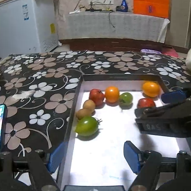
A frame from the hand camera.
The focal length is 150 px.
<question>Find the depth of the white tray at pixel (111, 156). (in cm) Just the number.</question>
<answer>21.3</answer>
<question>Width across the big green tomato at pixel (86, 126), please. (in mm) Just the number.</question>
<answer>34</answer>
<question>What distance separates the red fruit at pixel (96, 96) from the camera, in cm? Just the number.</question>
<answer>28.5</answer>
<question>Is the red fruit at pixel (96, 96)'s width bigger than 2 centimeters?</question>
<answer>yes</answer>
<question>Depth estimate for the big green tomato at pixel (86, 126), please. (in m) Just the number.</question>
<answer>0.231</answer>
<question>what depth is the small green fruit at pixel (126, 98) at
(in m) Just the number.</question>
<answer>0.283</answer>
